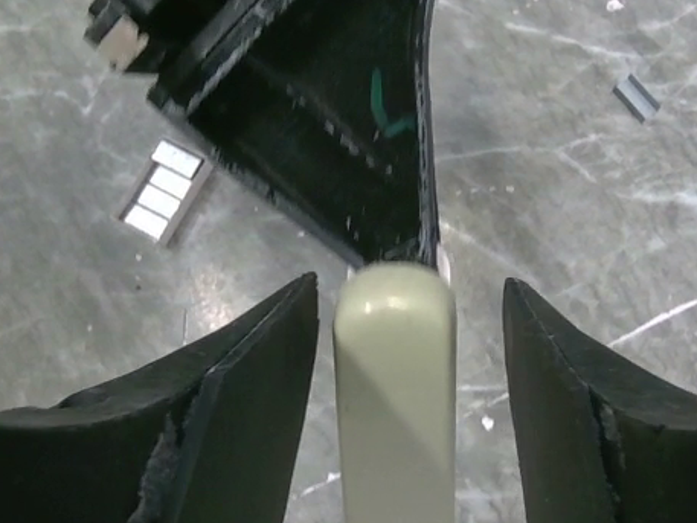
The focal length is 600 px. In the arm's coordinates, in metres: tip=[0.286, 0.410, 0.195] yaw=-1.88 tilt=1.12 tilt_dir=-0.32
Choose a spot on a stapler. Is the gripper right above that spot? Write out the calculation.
Stapler: at (395, 436)
Going straight down, the gripper lands at: (407, 293)
Offset right in the image ≈ -0.003 m
Offset up in the image ≈ -0.034 m
Image right, in the arm's axes = (cos(yaw), sin(yaw)) = (cos(-1.88), sin(-1.88)) = (-0.304, -0.953)
Image up, in the arm's axes = (-sin(yaw), cos(yaw)) = (0.953, -0.304)
Move = offset right × image right + offset up × image up = -0.003 × (-0.304, -0.953) + (-0.034) × (0.953, -0.304) = (-0.031, 0.013) m
Goal = tip + move = (0.286, 0.410) + (-0.031, 0.013) = (0.255, 0.423) m
Length of the move = √((-0.031)² + 0.013²) = 0.034 m
Lined up (within 0.02 m)? 0.034 ≥ 0.02, so no
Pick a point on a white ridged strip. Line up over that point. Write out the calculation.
White ridged strip: at (167, 185)
Going straight down, the gripper lands at: (407, 293)
Offset right in the image ≈ -0.139 m
Offset up in the image ≈ 0.080 m
Image right, in the arm's axes = (cos(yaw), sin(yaw)) = (cos(-1.88), sin(-1.88)) = (-0.304, -0.953)
Image up, in the arm's axes = (-sin(yaw), cos(yaw)) = (0.953, -0.304)
Move = offset right × image right + offset up × image up = -0.139 × (-0.304, -0.953) + 0.080 × (0.953, -0.304) = (0.118, 0.108) m
Goal = tip + move = (0.286, 0.410) + (0.118, 0.108) = (0.404, 0.518) m
Length of the move = √(0.118² + 0.108²) = 0.160 m
Lined up before the move (within 0.02 m)? 0.160 ≥ 0.02, so no
